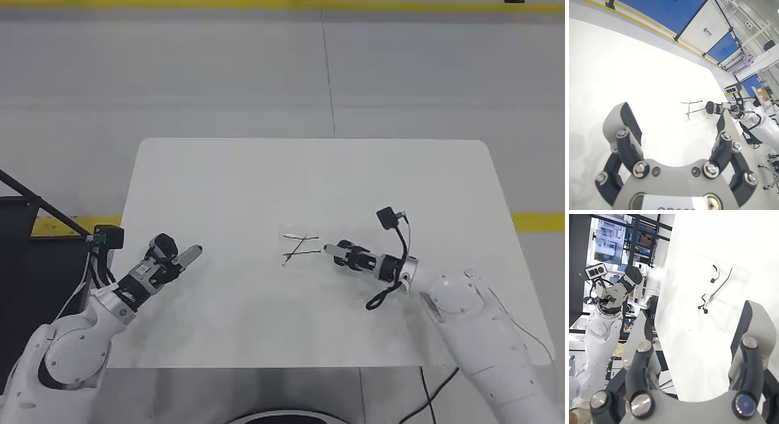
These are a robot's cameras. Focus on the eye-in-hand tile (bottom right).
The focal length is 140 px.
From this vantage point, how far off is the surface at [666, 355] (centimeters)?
It's roughly 44.3 cm from the lens.
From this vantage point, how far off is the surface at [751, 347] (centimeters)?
It's roughly 7.2 cm from the lens.
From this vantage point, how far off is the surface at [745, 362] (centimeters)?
It's roughly 6.8 cm from the lens.
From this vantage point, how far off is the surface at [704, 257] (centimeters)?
It's roughly 26.1 cm from the lens.
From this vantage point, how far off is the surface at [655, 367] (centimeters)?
It's roughly 9.0 cm from the lens.
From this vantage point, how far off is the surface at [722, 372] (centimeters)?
It's roughly 18.8 cm from the lens.
